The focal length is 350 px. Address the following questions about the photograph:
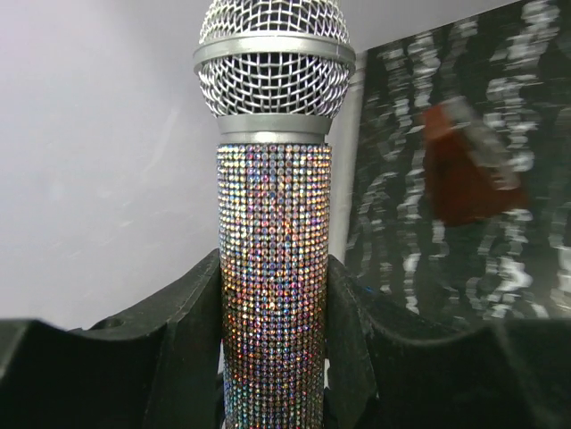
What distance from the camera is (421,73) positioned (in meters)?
0.58

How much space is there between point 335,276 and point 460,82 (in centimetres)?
54.5

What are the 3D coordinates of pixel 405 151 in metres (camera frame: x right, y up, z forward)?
(0.203, 0.105, 0.558)

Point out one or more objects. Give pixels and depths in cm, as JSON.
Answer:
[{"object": "sparkly microphone", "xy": [273, 206], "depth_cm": 10.2}]

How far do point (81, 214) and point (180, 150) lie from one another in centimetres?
12.9

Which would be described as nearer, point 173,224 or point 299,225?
point 299,225

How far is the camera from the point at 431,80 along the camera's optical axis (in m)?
0.57

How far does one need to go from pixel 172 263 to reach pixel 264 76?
1.053 ft

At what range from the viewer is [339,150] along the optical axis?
637 millimetres

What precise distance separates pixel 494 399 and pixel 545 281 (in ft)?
1.58

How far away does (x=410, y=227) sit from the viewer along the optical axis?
0.52 m

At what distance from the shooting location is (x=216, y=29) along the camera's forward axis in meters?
0.10

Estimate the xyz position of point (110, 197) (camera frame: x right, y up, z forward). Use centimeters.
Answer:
(-15.9, 1.9, 32.9)

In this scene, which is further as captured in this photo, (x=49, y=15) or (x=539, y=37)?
(x=539, y=37)

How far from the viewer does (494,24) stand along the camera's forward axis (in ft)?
1.74

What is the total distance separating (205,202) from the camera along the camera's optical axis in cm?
42.0

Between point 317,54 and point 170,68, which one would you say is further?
point 170,68

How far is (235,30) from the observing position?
3.72 inches
